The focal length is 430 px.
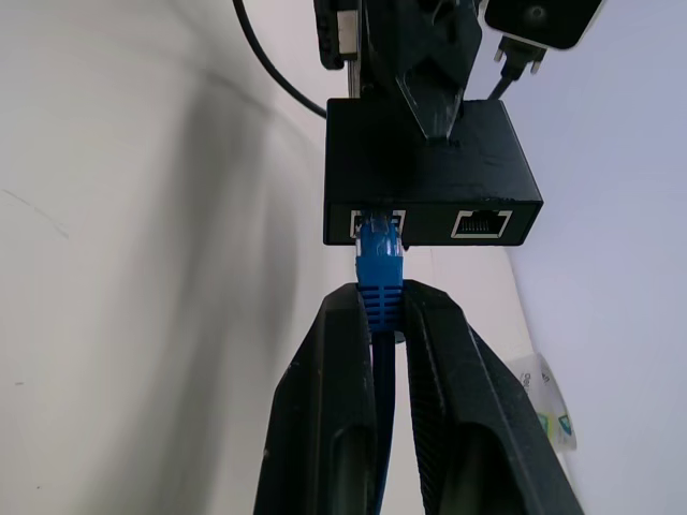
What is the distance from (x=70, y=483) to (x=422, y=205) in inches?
4.58

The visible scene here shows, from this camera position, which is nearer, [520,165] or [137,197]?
[520,165]

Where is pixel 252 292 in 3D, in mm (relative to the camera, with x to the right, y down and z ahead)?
(-40, 17, 199)

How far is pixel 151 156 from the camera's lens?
17.9 cm

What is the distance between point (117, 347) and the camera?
134 mm

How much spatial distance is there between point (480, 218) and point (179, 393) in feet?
0.376

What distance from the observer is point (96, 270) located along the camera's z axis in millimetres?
138

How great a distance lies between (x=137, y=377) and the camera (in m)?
0.136

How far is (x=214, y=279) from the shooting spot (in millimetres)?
182

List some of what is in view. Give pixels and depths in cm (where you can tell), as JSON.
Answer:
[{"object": "blue cable", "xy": [379, 282]}, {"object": "black box", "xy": [428, 160], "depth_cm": 11.2}]

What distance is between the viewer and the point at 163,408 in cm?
14.0

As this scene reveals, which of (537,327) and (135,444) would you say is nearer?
(135,444)

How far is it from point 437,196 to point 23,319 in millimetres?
117

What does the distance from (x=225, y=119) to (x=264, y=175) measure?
37 millimetres

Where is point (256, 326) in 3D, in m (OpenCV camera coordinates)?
(-0.037, 0.032, 0.192)

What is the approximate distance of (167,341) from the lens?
15.1 cm

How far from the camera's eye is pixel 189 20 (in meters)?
0.240

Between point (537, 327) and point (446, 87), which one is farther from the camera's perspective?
point (537, 327)
